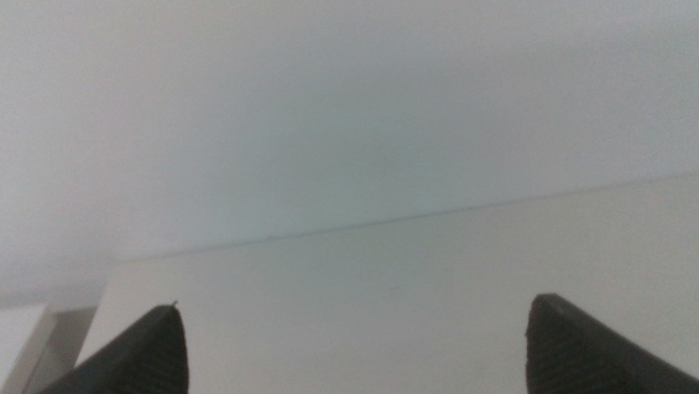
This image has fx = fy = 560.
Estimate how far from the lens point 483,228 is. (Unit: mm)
630

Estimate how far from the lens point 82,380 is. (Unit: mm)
85

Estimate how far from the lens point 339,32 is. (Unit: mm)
557

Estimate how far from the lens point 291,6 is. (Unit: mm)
542

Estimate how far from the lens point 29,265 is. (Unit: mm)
643

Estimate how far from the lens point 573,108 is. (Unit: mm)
619

